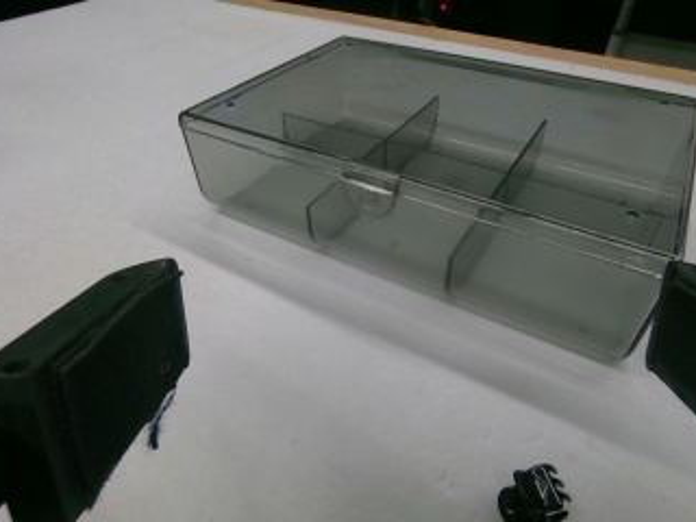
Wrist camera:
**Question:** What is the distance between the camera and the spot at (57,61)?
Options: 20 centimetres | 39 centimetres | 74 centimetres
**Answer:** 39 centimetres

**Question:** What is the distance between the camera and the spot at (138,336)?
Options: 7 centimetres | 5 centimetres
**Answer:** 7 centimetres

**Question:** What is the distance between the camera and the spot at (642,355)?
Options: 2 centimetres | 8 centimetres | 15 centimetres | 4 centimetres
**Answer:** 15 centimetres

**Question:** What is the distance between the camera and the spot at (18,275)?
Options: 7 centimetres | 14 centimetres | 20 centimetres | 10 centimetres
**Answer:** 20 centimetres

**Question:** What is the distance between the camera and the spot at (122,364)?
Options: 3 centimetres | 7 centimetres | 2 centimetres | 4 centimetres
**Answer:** 7 centimetres

